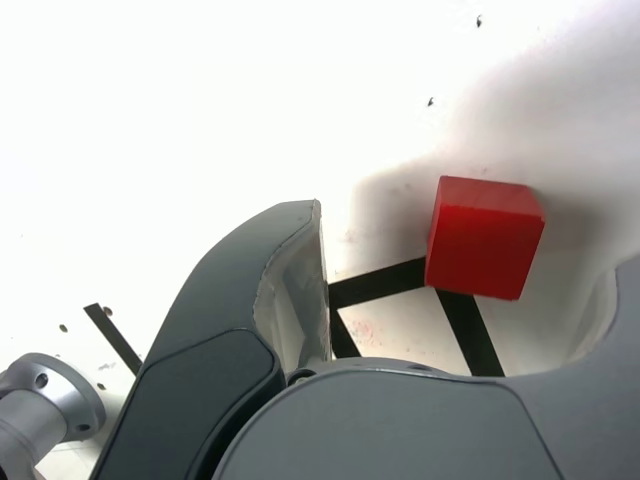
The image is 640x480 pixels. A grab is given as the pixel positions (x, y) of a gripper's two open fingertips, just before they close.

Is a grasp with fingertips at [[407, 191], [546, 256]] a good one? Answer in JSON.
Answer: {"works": true}

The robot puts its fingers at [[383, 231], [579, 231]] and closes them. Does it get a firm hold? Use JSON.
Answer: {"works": true}

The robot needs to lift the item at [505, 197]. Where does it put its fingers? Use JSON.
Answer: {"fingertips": [[410, 216], [545, 234]]}

